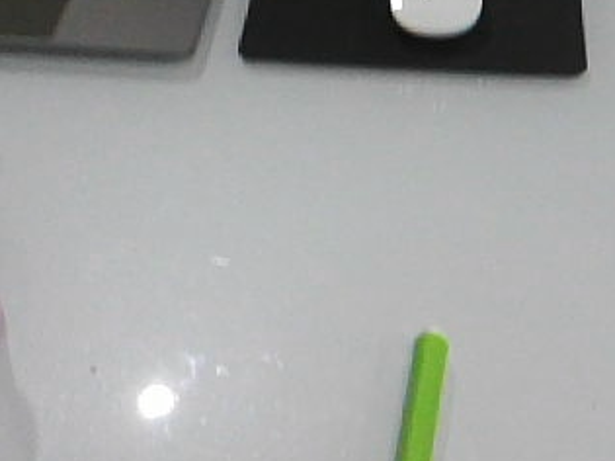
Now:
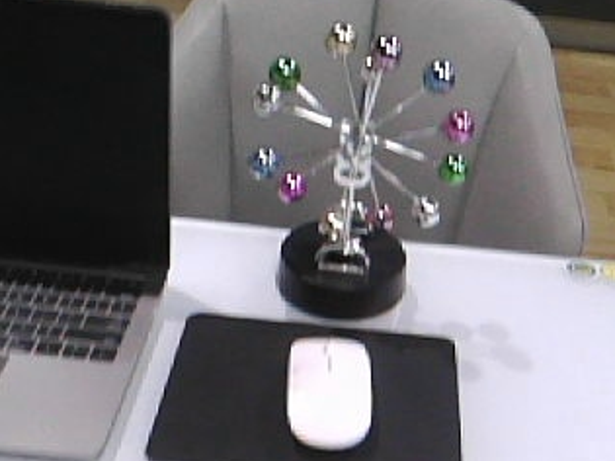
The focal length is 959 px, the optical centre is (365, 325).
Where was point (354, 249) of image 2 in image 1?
out of view
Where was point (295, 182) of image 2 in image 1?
out of view
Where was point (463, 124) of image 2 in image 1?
out of view
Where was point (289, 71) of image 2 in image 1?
out of view
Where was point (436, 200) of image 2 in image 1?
out of view
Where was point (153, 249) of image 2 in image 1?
out of view
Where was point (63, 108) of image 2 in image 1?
out of view
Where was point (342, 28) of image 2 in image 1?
out of view
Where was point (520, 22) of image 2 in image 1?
out of view
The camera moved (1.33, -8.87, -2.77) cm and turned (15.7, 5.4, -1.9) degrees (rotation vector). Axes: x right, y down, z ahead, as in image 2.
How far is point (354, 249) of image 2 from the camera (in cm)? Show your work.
Match in image 1: out of view, so can't triangulate
Depth ≈ 74.6 cm
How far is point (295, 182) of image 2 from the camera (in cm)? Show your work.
Match in image 1: out of view, so can't triangulate
Depth ≈ 75.1 cm
